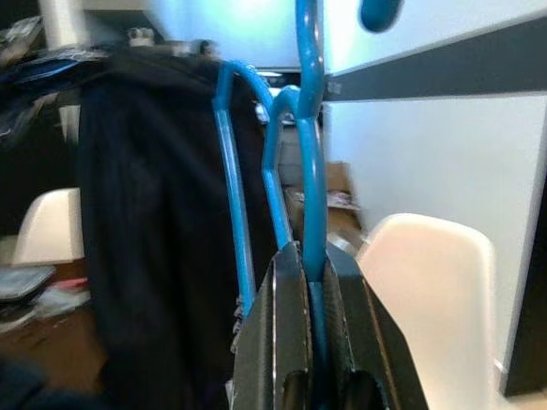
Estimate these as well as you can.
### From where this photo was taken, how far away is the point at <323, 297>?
8 centimeters

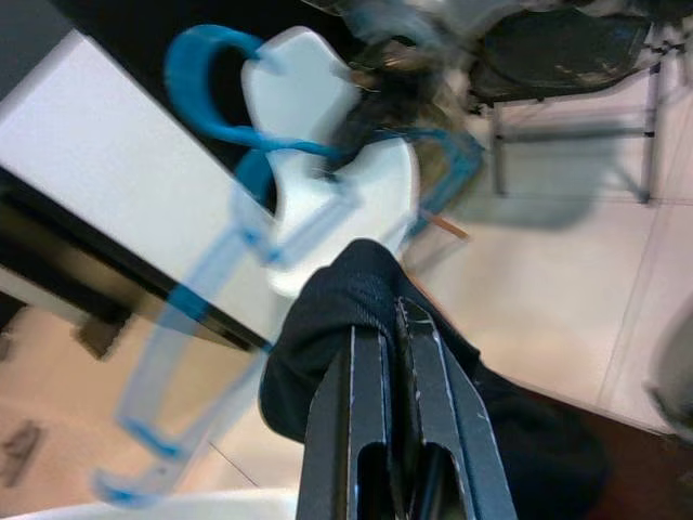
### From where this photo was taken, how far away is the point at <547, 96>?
90 centimeters

